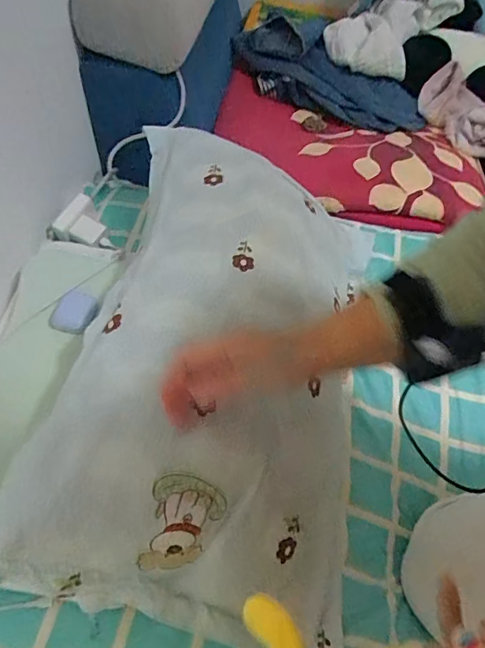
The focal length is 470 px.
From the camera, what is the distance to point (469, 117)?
98.9cm

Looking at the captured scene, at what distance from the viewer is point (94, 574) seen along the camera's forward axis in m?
0.413

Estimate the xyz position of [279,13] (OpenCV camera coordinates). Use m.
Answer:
(0.086, -0.713, 1.085)

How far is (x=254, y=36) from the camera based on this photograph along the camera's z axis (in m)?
1.090

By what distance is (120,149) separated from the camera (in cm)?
88.7

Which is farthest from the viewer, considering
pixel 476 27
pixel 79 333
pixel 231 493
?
pixel 476 27

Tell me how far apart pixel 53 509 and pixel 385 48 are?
3.675 feet

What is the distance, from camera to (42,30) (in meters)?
0.647

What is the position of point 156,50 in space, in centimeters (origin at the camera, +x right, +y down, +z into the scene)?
(-16.6, -52.6, 91.2)

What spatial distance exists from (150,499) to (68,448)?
0.085m

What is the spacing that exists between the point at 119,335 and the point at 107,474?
14.9 centimetres

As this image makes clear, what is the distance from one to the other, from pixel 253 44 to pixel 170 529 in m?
1.055

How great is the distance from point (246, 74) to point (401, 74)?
350 millimetres

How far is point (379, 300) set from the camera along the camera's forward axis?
41.5 centimetres

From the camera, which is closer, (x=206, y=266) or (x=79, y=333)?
(x=206, y=266)

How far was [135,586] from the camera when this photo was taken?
1.437ft

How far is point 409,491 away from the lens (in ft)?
2.168

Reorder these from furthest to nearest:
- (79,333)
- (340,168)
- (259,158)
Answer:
1. (340,168)
2. (259,158)
3. (79,333)

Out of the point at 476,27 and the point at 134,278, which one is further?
the point at 476,27

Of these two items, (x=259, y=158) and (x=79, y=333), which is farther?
(x=259, y=158)

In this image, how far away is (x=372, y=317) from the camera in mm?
414

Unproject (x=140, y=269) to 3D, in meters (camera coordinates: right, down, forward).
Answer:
(-0.121, -0.065, 0.563)

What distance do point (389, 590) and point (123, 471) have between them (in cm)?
39.8
